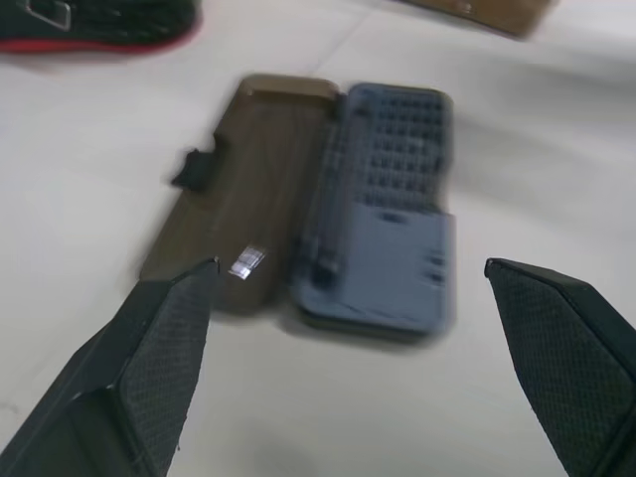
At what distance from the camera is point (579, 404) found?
0.067m

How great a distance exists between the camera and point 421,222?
230mm

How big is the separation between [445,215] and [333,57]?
0.679 ft

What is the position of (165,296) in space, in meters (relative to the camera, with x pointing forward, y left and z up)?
(0.072, 0.028, -0.010)

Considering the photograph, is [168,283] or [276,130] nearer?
[168,283]

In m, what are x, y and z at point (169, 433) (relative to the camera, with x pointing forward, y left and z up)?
(0.070, 0.027, -0.035)

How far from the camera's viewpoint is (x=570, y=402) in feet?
0.227

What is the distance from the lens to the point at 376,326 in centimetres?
19.6

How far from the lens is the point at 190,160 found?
27.2 centimetres

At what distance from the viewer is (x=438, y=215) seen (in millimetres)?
233

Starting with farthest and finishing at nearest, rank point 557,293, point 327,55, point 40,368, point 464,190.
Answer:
point 327,55 > point 464,190 > point 40,368 > point 557,293

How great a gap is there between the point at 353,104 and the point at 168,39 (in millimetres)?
202

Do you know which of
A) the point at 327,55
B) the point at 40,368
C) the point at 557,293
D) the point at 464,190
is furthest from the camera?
the point at 327,55

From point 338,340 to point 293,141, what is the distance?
0.143 meters

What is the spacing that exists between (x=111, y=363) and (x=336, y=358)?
149 mm

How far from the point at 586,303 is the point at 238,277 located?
0.171 m

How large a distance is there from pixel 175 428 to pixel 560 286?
0.078 meters

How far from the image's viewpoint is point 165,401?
2.71 inches

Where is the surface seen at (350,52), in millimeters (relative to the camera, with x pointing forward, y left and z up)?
(362, -31, 174)

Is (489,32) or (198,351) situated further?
(489,32)

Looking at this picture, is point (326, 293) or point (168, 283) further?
point (326, 293)

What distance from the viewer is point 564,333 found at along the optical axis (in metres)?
0.071

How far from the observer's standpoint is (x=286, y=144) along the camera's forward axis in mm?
273
